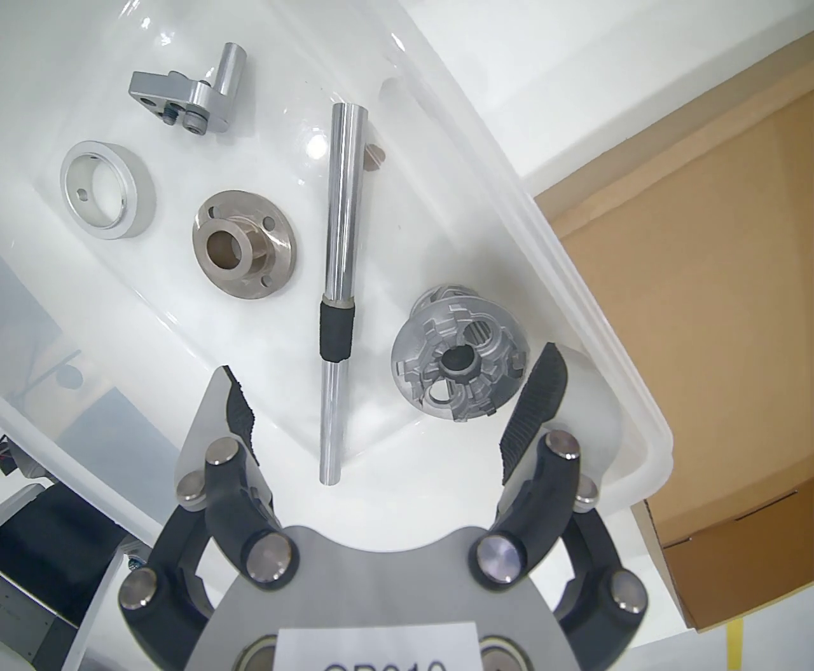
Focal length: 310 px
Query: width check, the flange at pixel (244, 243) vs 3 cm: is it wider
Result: Yes
